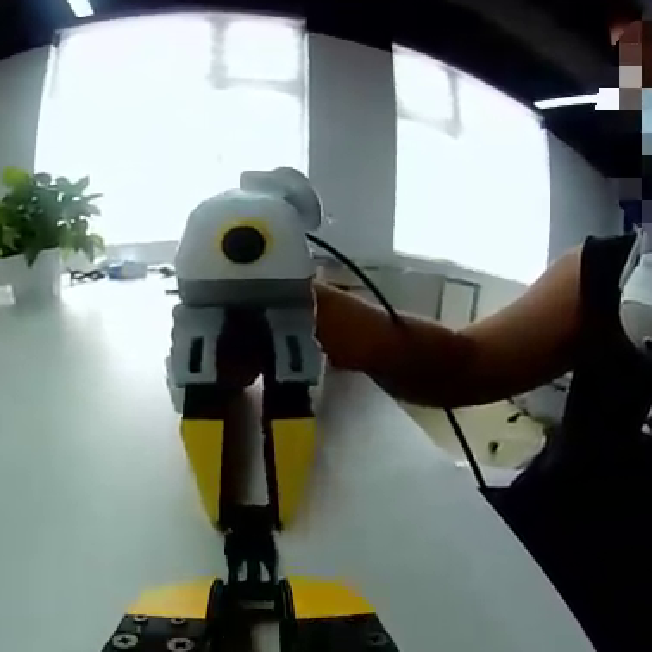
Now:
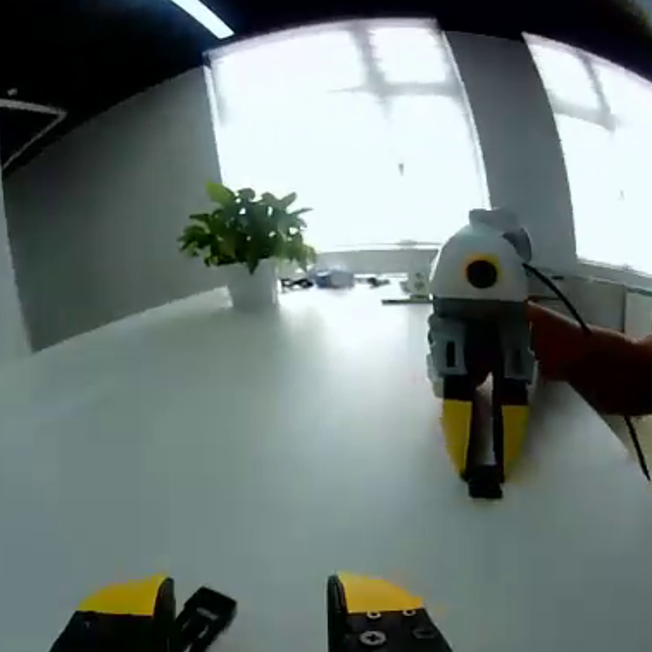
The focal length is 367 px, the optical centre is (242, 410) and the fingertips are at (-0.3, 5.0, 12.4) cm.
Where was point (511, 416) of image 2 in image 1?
[285, 435]
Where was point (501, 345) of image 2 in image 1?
[271, 338]
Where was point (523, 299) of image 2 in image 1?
[307, 277]
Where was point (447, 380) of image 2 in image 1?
[189, 391]
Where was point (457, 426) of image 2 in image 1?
[205, 456]
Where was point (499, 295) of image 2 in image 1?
[268, 272]
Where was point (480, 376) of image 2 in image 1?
[245, 379]
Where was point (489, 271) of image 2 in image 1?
[254, 241]
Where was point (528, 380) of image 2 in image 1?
[312, 380]
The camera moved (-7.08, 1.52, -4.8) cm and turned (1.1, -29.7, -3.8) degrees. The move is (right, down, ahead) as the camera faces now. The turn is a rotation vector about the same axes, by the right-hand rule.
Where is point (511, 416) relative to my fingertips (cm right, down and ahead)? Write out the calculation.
In image 1: (285, 435)
Lens distortion: noticeable, but triangulation still works here
With the camera's turn undone = (285, 435) rotated by (-1.1, 29.7, 3.8) degrees = (510, 460)
Shift in y = 460 - 416 = 44 px
Pixels from centre = 460 - 410 = 50 px
Depth = (focal length * move down - pixels from centre * move ahead) / shift = (367 * 1.52 - 50 * (-4.8)) / 44 = (557.84 - (-240)) / 44 = 797.84 / 44 = 18.1 cm
Right of the camera ~ 16.5 cm
Down from the camera ~ 0.3 cm
Offset = (right, down, depth) - fingertips = (16.5, 0.3, 18.1) - (-0.3, 5.0, 12.4) = (16.8, -4.7, 5.7) cm
If I closed now, would that point be between the fingertips? no
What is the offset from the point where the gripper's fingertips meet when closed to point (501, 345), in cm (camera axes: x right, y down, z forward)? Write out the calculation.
In image 1: (271, 338)
Lens distortion: too large to triangulate
Depth ~ 21.3 cm
Right of the camera ~ 18.6 cm
Down from the camera ~ -4.7 cm
Offset = (right, down, depth) - fingertips = (18.6, -4.7, 21.3) - (-0.3, 5.0, 12.4) = (18.9, -9.7, 8.9) cm
If I closed now, would that point be between the fingertips? no
